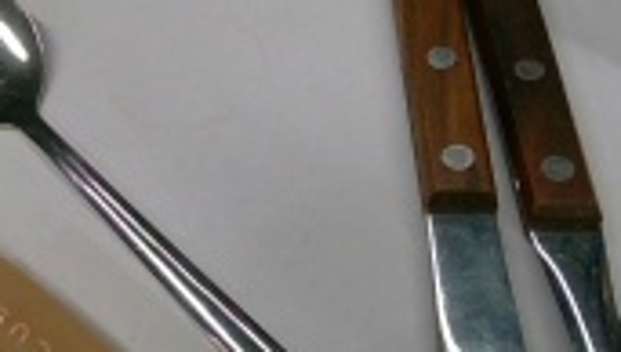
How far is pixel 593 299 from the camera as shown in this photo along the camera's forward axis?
0.483 ft

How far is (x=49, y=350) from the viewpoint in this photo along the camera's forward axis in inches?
4.95

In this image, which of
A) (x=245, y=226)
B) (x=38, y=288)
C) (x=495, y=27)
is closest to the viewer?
(x=38, y=288)

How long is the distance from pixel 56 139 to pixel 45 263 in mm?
34

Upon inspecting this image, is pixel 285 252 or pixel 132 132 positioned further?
pixel 132 132

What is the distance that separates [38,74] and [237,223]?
0.215 ft

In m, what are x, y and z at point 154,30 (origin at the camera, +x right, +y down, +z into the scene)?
(-0.040, -0.037, 0.198)

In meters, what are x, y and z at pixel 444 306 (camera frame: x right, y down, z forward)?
(0.022, 0.023, 0.146)

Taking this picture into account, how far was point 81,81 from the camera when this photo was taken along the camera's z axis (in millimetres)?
187

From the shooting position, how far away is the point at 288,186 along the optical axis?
166mm

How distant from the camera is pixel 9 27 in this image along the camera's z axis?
184 mm

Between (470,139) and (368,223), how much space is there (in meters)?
0.025

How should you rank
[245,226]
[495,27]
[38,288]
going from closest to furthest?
1. [38,288]
2. [245,226]
3. [495,27]

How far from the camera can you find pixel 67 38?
19.7 centimetres

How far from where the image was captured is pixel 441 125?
0.165 metres

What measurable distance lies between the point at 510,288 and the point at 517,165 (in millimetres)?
27

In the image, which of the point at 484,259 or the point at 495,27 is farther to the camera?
the point at 495,27

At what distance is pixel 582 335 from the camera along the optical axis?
14.3 centimetres

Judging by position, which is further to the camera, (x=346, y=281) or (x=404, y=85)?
(x=404, y=85)

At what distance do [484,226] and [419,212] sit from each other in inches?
0.52

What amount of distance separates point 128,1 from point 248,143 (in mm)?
61

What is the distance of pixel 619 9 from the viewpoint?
200 mm

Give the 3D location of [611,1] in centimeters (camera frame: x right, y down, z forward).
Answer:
(6.9, -4.1, 20.1)
